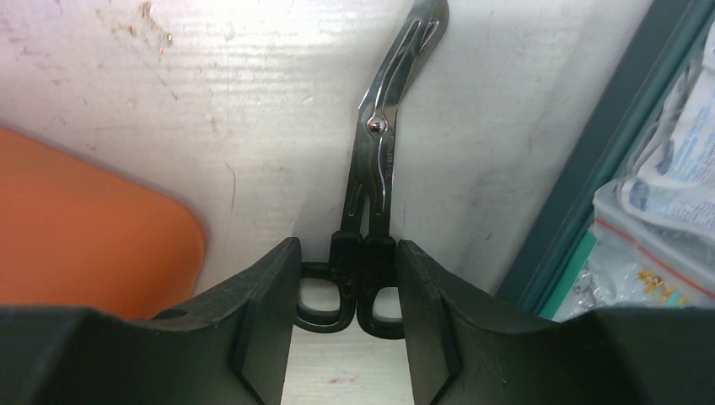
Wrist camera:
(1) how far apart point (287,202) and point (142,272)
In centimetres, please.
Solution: 5.5 centimetres
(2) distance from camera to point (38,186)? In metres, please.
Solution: 0.109 metres
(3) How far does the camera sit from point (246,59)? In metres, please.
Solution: 0.128 metres
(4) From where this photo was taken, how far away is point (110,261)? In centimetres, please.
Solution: 10.0 centimetres
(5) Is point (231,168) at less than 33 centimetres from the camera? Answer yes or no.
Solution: yes
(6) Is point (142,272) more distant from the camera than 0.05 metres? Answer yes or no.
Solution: yes
